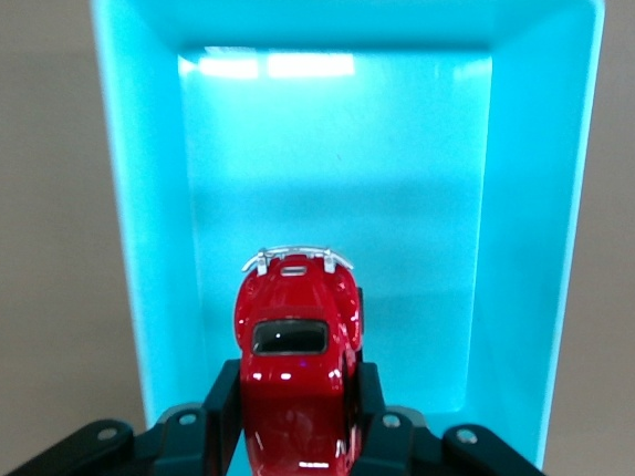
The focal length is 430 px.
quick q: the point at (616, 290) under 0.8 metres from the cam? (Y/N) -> Y
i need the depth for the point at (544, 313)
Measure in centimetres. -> 25.0 centimetres
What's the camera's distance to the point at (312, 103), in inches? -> 11.9 inches
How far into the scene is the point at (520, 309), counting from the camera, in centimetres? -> 27.8 centimetres
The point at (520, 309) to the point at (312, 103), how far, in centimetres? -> 20.0 centimetres
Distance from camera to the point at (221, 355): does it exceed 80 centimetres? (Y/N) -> N
